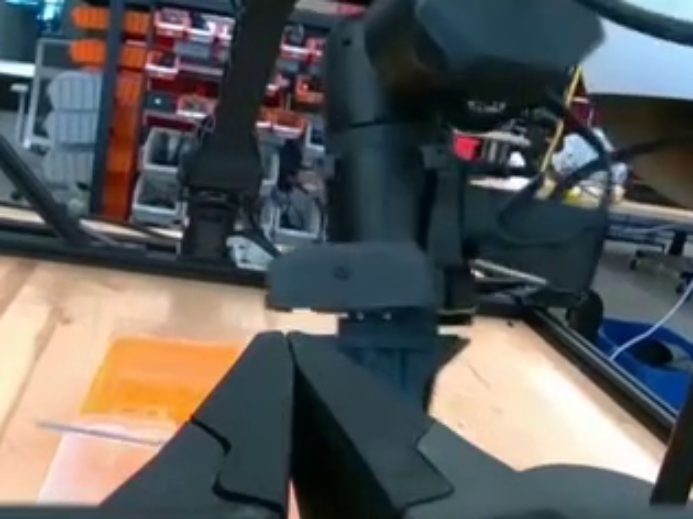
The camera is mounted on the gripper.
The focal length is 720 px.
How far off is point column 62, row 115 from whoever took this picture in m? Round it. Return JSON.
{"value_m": 2.56}
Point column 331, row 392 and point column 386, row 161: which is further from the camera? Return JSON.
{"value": "point column 386, row 161"}
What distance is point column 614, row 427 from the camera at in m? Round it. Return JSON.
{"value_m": 0.60}
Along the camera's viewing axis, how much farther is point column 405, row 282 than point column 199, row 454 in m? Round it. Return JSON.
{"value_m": 0.18}
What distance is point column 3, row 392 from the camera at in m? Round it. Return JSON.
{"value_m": 0.44}
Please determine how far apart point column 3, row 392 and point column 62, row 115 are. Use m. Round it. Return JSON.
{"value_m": 2.37}
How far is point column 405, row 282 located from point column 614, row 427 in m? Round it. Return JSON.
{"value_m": 0.42}
